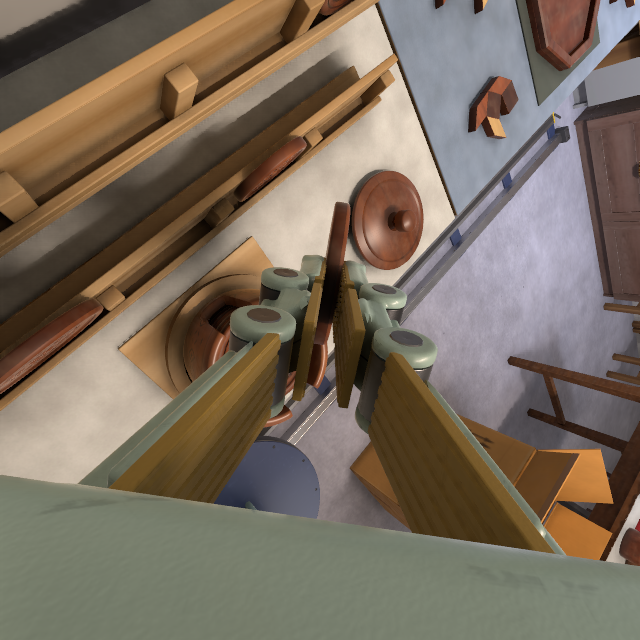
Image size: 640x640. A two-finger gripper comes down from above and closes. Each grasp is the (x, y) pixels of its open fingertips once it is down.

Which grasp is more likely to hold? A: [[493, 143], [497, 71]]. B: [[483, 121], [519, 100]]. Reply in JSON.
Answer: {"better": "A", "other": "finger_hits_object"}

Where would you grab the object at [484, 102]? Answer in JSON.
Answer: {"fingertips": [[489, 72], [495, 145]]}

